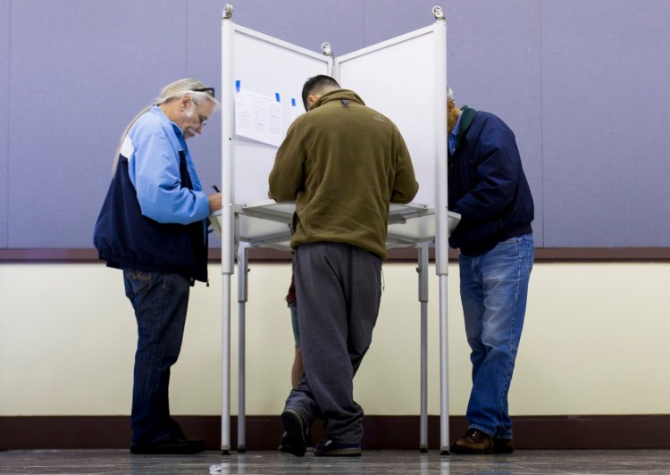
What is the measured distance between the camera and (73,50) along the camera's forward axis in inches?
355

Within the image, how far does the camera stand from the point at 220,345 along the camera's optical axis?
8617 millimetres

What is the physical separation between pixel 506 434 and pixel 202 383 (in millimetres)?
1960

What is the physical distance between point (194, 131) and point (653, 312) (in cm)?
253

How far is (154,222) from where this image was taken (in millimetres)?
6879

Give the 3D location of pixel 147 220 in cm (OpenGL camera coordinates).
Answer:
(-67, 6, -687)

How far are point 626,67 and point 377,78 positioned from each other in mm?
1943

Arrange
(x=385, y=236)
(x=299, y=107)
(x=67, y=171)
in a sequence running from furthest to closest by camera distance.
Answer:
(x=67, y=171), (x=299, y=107), (x=385, y=236)

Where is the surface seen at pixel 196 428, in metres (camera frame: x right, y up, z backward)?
(-0.62, -0.85, -8.56)

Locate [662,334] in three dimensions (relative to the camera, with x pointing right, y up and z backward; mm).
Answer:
(1484, -439, -8703)

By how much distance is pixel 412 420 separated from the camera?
8.57 metres

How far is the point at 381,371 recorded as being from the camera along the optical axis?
8680 millimetres

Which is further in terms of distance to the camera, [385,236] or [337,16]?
[337,16]

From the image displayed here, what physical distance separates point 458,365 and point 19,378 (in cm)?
198

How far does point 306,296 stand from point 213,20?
128 inches

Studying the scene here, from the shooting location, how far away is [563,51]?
904 centimetres

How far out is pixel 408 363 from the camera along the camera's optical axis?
8672 mm

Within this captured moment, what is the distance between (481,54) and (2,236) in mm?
2390

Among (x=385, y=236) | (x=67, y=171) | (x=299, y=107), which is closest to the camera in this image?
(x=385, y=236)

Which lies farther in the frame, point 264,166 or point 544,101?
point 544,101

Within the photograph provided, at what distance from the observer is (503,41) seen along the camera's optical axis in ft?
29.7

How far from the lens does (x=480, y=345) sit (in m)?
7.29

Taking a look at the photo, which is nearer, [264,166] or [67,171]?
[264,166]
